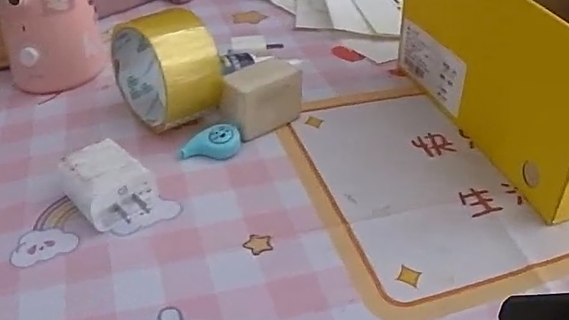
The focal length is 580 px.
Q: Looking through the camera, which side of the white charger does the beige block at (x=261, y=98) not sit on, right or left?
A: left
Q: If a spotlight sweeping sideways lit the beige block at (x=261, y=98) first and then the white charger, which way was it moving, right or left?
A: left
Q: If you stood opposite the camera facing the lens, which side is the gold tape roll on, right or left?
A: right
